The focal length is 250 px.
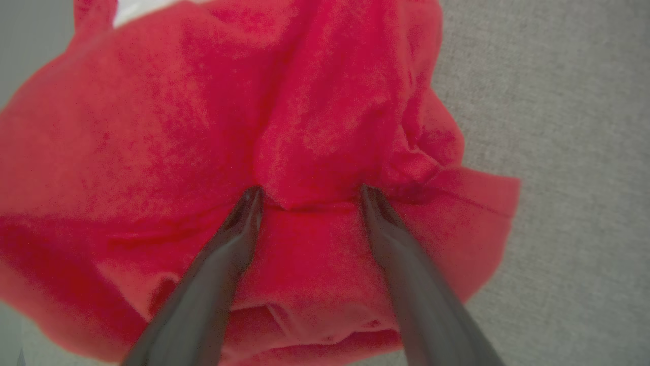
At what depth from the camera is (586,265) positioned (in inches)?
4.59

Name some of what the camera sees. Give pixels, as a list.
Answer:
- red cloth [203, 117]

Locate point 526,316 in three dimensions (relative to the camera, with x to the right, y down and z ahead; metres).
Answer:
(0.099, 0.070, 0.117)

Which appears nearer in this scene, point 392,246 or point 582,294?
point 392,246

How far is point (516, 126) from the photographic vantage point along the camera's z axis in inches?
5.04

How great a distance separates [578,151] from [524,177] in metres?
0.03

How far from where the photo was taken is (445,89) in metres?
0.14

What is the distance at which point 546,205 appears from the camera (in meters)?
0.12

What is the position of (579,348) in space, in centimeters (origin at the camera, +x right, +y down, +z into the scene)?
(12.6, 8.6, 11.3)

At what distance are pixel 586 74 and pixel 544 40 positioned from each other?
0.03 metres

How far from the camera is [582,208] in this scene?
4.71 inches

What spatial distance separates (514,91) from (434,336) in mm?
136

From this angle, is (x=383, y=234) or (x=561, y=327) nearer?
(x=383, y=234)

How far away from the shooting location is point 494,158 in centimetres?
12.7

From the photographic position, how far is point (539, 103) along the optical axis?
0.422 feet

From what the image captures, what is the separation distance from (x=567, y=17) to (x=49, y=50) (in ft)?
0.93

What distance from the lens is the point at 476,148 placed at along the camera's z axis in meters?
0.13
